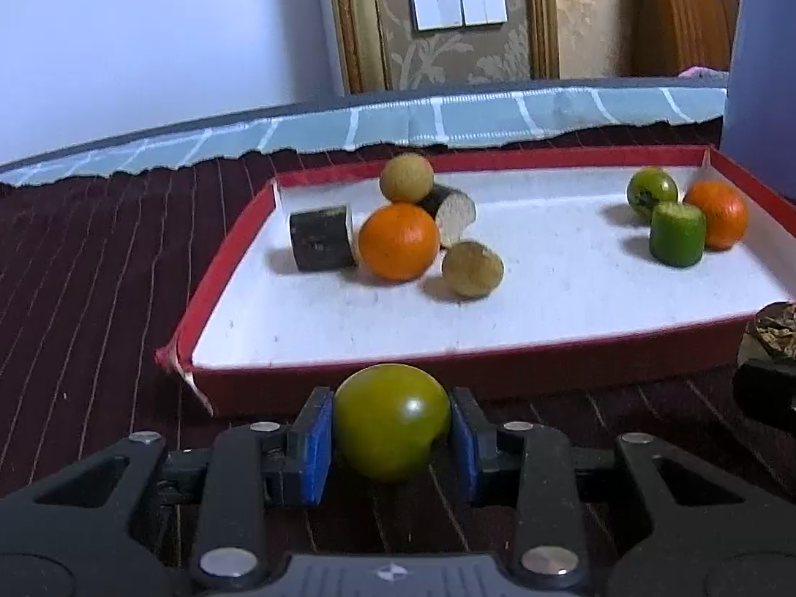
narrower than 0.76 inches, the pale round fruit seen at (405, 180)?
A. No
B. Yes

A

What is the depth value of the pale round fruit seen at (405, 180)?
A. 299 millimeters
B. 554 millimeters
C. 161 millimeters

A

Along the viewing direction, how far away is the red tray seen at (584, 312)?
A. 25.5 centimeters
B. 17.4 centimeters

A

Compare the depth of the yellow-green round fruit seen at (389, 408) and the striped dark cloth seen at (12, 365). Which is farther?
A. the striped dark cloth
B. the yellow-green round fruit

A

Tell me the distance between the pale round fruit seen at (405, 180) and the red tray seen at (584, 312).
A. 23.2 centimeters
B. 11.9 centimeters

B

